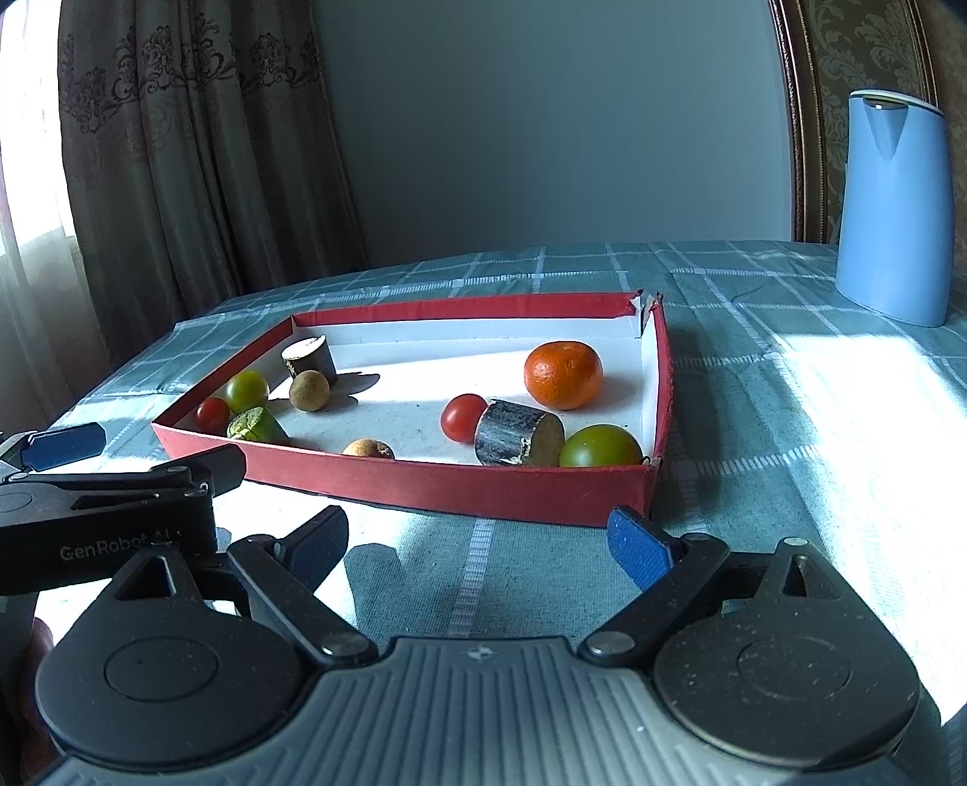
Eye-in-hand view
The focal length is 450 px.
Vertical direction in the photo, the orange near (562, 372) to the red box near (582, 497): down.
As the camera sees it, getting the red box near (582, 497) to the red tomato near (461, 416) takes a move of 4.9 centimetres to the left, 3.0 centimetres up and 6.8 centimetres forward.
